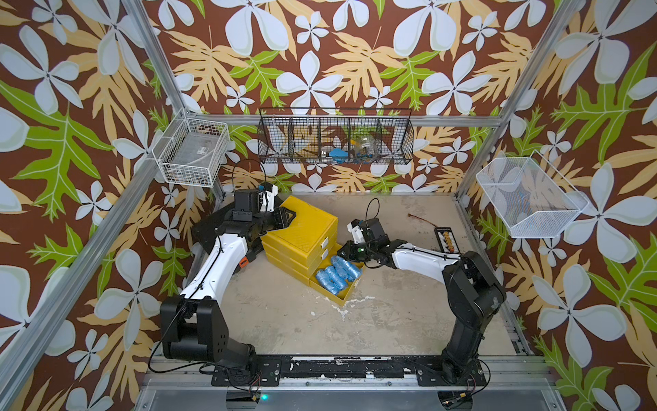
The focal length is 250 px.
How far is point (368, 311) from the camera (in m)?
0.882
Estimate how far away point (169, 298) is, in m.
0.437
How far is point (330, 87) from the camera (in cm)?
87.2
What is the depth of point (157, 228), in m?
0.810
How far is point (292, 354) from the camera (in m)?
0.795
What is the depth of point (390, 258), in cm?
68.8
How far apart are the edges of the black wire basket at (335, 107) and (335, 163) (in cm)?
21.6
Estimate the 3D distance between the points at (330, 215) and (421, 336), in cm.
50.0
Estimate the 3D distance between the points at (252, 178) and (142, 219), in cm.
53.5
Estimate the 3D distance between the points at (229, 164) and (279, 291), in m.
0.620
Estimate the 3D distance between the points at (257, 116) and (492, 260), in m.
1.113
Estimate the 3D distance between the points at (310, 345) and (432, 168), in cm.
90.9
